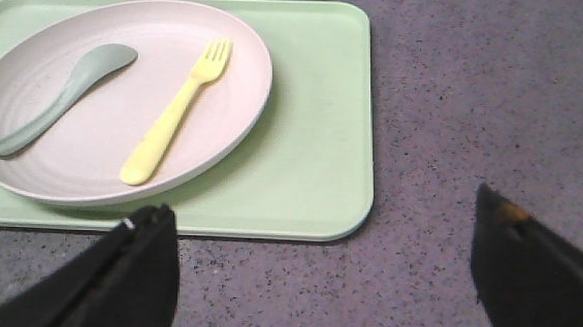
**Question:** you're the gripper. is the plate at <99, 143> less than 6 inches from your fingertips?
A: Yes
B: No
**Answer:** B

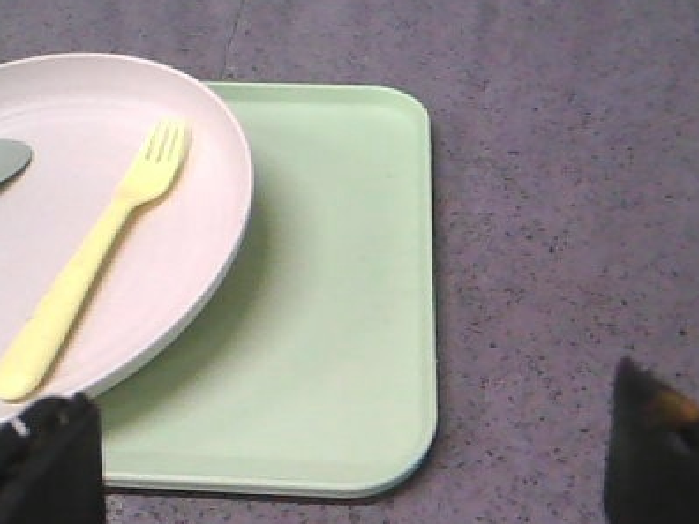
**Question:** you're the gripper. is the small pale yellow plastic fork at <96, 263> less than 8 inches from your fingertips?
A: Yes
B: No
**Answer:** B

